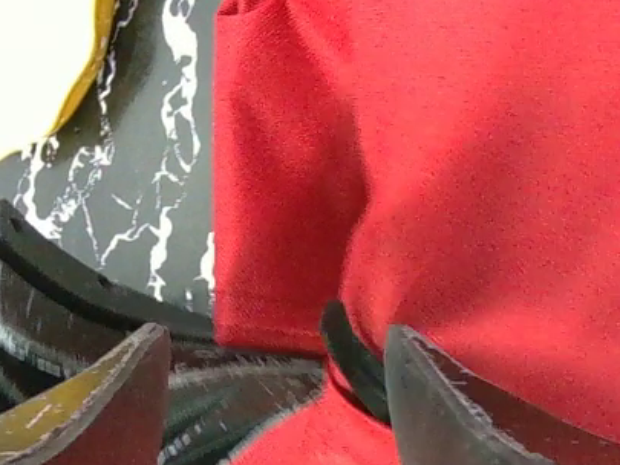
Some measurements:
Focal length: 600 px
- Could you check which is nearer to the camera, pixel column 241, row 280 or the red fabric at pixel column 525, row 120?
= red fabric at pixel column 525, row 120
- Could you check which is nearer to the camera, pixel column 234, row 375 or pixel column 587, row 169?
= pixel column 587, row 169
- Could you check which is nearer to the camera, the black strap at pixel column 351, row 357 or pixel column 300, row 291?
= black strap at pixel column 351, row 357
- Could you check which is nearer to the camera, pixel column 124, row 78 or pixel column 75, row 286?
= pixel column 75, row 286
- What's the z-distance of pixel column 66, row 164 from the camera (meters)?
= 0.344
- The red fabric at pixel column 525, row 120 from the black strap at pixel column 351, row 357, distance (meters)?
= 0.078
